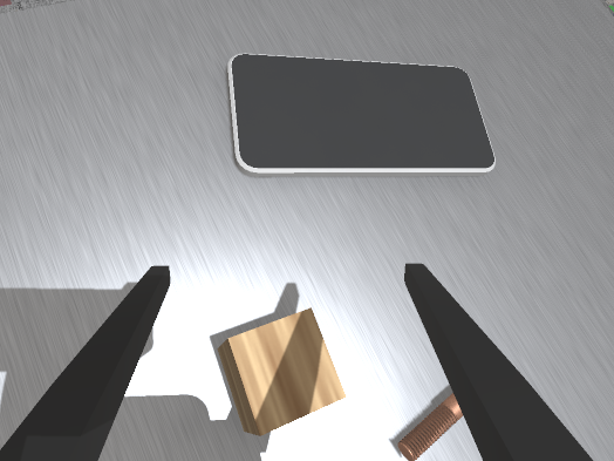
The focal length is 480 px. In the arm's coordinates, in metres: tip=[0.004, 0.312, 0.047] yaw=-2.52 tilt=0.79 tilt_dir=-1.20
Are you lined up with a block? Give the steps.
Block: at (280, 372)
Going straight down, the gripper lands at: (238, 322)
Offset right in the picture ~ 0.011 m
Offset up in the picture ~ -0.024 m
Picture right, in the arm's axes = (cos(yaw), sin(yaw)) = (cos(-2.52), sin(-2.52)) = (-0.813, -0.582)
Picture up, in the arm's axes = (-sin(yaw), cos(yaw)) = (0.582, -0.813)
Move = offset right * picture right + offset up * picture up = 0.011 * (-0.813, -0.582) + (-0.024) * (0.582, -0.813) = (-0.023, 0.013) m
Target = tip + move = (0.004, 0.312) + (-0.023, 0.013) = (-0.019, 0.325) m
Distance to move = sqrt((-0.023)**2 + 0.013**2) = 0.026 m
Lined up (within 0.02 m)? 0.026 >= 0.02, so no
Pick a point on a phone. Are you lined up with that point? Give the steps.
Phone: at (354, 119)
Going straight down, the gripper lands at: (238, 322)
Offset right in the picture ~ 0.063 m
Offset up in the picture ~ 0.117 m
Picture right, in the arm's axes = (cos(yaw), sin(yaw)) = (cos(-2.52), sin(-2.52)) = (-0.813, -0.582)
Picture up, in the arm's axes = (-sin(yaw), cos(yaw)) = (0.582, -0.813)
Move = offset right * picture right + offset up * picture up = 0.063 * (-0.813, -0.582) + 0.117 * (0.582, -0.813) = (0.017, -0.132) m
Target = tip + move = (0.004, 0.312) + (0.017, -0.132) = (0.021, 0.180) m
Distance to move = sqrt(0.017**2 + (-0.132)**2) = 0.133 m
Lined up (within 0.02 m)? 0.133 >= 0.02, so no
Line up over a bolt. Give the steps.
Bolt: at (430, 429)
Going straight down, the gripper lands at: (238, 322)
Offset right in the picture ~ 0.086 m
Offset up in the picture ~ -0.045 m
Picture right, in the arm's axes = (cos(yaw), sin(yaw)) = (cos(-2.52), sin(-2.52)) = (-0.813, -0.582)
Picture up, in the arm's axes = (-sin(yaw), cos(yaw)) = (0.582, -0.813)
Move = offset right * picture right + offset up * picture up = 0.086 * (-0.813, -0.582) + (-0.045) * (0.582, -0.813) = (-0.096, -0.013) m
Target = tip + move = (0.004, 0.312) + (-0.096, -0.013) = (-0.092, 0.299) m
Distance to move = sqrt((-0.096)**2 + (-0.013)**2) = 0.097 m
Lined up before moving (within 0.02 m)? 0.097 >= 0.02, so no
